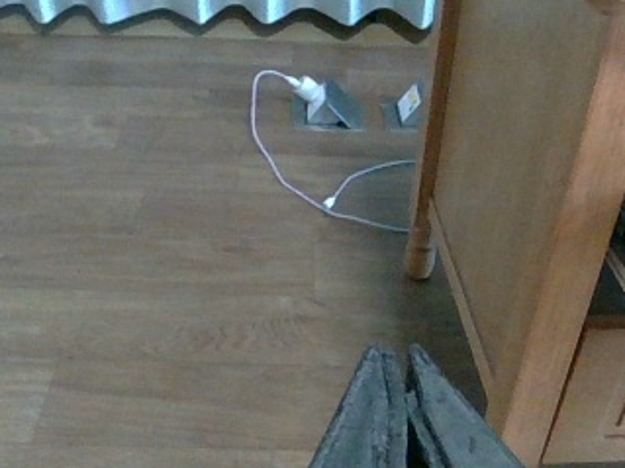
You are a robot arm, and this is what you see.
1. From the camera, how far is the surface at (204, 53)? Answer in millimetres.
1524 millimetres
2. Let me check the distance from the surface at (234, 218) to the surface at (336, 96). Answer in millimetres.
377 millimetres
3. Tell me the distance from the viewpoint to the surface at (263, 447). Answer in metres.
0.768 metres
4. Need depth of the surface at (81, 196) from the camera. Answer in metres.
1.109 metres
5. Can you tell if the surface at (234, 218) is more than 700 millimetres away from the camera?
yes
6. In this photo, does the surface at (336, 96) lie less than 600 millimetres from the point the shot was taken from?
no
